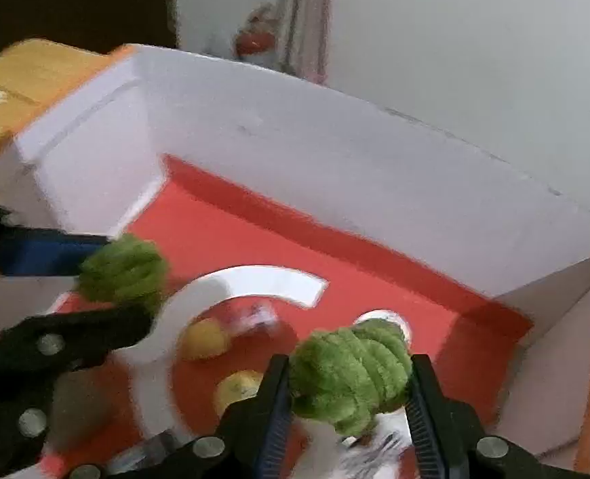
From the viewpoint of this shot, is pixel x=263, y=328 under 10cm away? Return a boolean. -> False
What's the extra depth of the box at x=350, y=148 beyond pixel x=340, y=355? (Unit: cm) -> Depth difference is 9.0cm.
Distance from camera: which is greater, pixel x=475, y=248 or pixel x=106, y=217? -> Pixel x=106, y=217, it's more distant.
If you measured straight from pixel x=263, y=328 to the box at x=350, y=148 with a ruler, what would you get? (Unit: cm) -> 11.0cm
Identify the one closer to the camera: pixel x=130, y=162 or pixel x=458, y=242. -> Pixel x=458, y=242 is the nearer one.
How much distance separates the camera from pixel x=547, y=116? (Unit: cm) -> Pixel x=547, y=116 sits about 95.8cm away.
